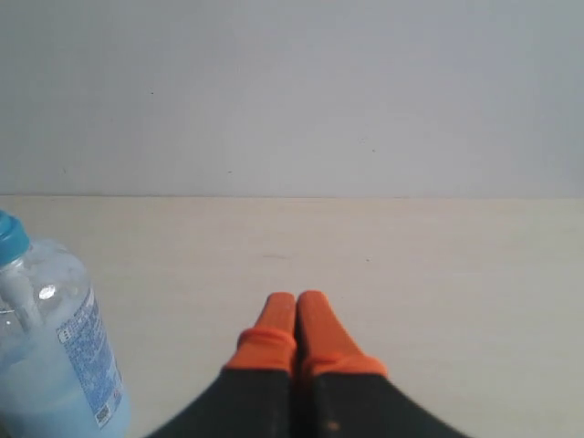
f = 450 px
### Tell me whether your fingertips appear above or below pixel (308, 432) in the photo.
above

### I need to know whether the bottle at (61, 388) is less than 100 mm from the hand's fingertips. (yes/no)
no

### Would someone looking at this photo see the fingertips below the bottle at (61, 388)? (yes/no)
no

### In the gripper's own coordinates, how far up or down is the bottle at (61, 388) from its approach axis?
down by 152 mm

